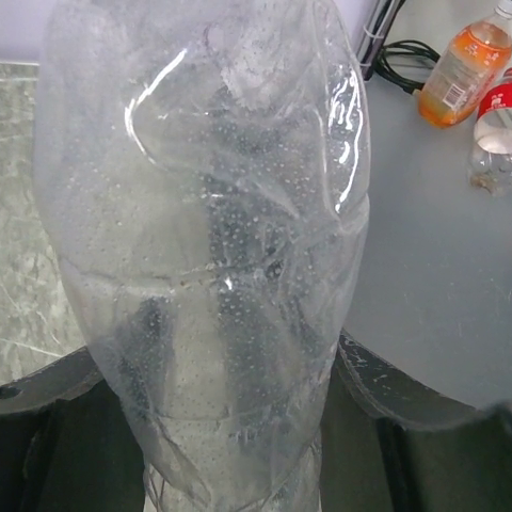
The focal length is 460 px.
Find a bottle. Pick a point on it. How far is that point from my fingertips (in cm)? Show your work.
Where the fingertips would meet: pixel (239, 313), depth ≈ 14.9 cm
Bottle: pixel (474, 59), depth ≈ 68.7 cm
Ahead = object depth − fingertip depth = 68.7 − 14.9 = 53.8 cm
Right of the fingertips ≈ 33.1 cm
Down from the fingertips ≈ -31.8 cm
Total distance = √(ahead² + right² + down²) = √(53.8² + 33.1² + (-31.8)²) = 70.7 cm
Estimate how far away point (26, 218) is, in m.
0.55
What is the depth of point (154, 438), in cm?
8.3
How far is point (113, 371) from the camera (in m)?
0.09
